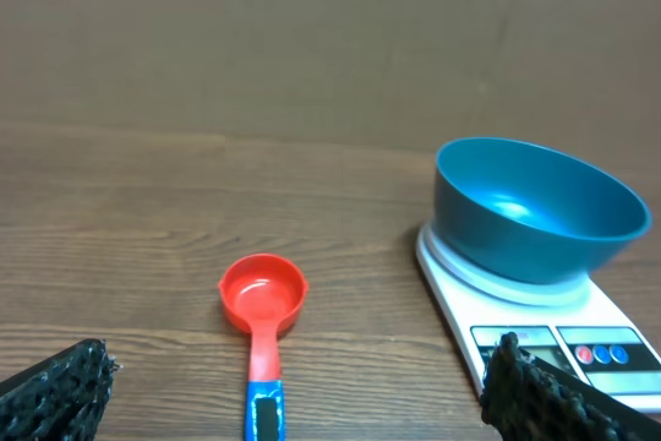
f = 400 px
If this photo were cut into a left photo and a right photo, which one, right or left, would the white scale @ column 571, row 326 mostly be missing from?
Left
From which side should air be blown at the white scale @ column 571, row 326 to move it away from the photo's middle, left or right?
Left
If the camera panned right, would the bowl @ column 539, row 216's distance from the centre of the view grow?
No
With columns numbered from the right edge, is the column shift that would bring the bowl @ column 539, row 216 to the centre positive or negative?
Positive
